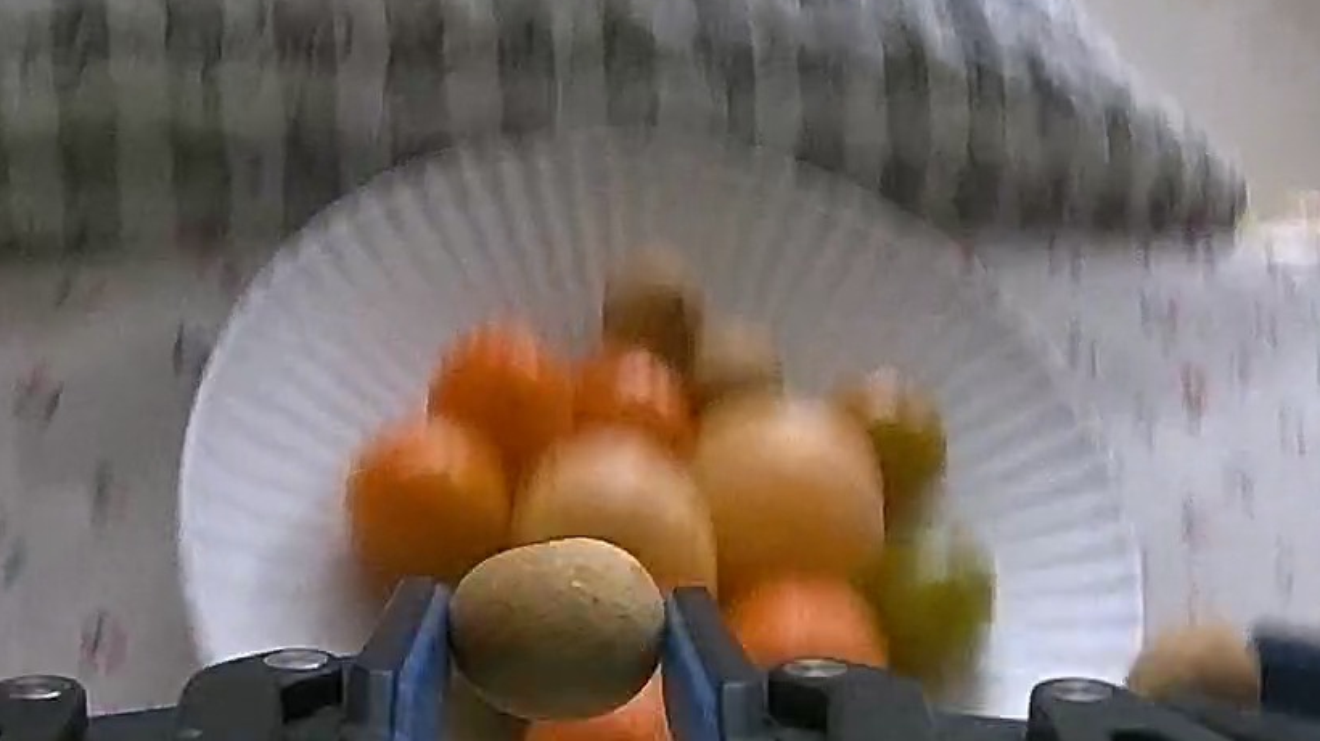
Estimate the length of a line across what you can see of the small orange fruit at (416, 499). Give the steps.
Physical size: about 3.2 cm
Endpoints: (348, 505), (510, 493)
Size in pixels = sqrt((510 - 348)^2 + (505 - 493)^2) = 162 px
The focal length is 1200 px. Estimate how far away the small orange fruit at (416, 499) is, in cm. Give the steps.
Depth = focal length * physical size / size in pixels = 1200 * 3.2 / 162 = 23.7 cm
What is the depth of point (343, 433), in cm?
26.1
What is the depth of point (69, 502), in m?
0.267
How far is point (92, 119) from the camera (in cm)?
29.6
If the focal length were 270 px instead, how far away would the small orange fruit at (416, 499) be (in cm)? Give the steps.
Depth = focal length * physical size / size in pixels = 270 * 3.2 / 162 = 5.3 cm
